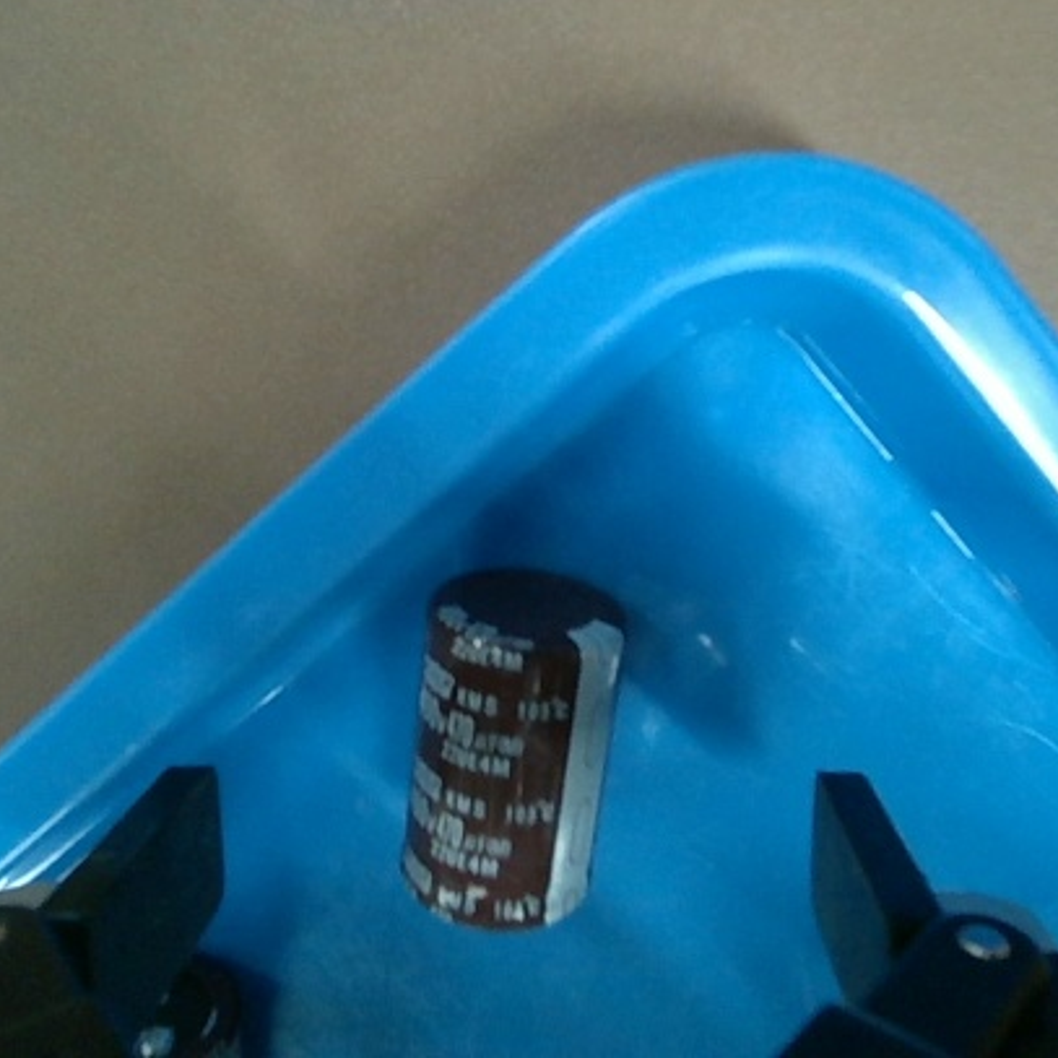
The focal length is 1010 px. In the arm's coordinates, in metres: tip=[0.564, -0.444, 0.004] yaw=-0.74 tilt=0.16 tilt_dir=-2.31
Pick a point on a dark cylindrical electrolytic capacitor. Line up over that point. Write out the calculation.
Dark cylindrical electrolytic capacitor: at (523, 643)
Spot straight below the gripper: (517, 826)
Offset right in the picture ≈ 0.003 m
Offset up in the picture ≈ 0.041 m
Picture right, in the arm's axes = (cos(yaw), sin(yaw)) = (cos(-0.74), sin(-0.74)) = (0.738, -0.674)
Picture up, in the arm's axes = (-sin(yaw), cos(yaw)) = (0.674, 0.738)
Move = offset right × picture right + offset up × picture up = 0.003 × (0.738, -0.674) + 0.041 × (0.674, 0.738) = (0.030, 0.028) m
Goal = tip + move = (0.564, -0.444) + (0.030, 0.028) = (0.594, -0.416) m
Distance to move = √(0.030² + 0.028²) = 0.041 m
Lined up before moving (within 0.02 m)? 0.041 ≥ 0.02, so no
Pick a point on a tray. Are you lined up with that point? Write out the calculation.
Tray: at (770, 406)
Spot straight below the gripper: (517, 826)
Offset right in the picture ≈ 0.041 m
Offset up in the picture ≈ 0.067 m
Picture right, in the arm's axes = (cos(yaw), sin(yaw)) = (cos(-0.74), sin(-0.74)) = (0.738, -0.674)
Picture up, in the arm's axes = (-sin(yaw), cos(yaw)) = (0.674, 0.738)
Move = offset right × picture right + offset up × picture up = 0.041 × (0.738, -0.674) + 0.067 × (0.674, 0.738) = (0.075, 0.022) m
Goal = tip + move = (0.564, -0.444) + (0.075, 0.022) = (0.639, -0.422) m
Distance to move = √(0.075² + 0.022²) = 0.078 m
Lined up (within 0.02 m)? 0.078 ≥ 0.02, so no
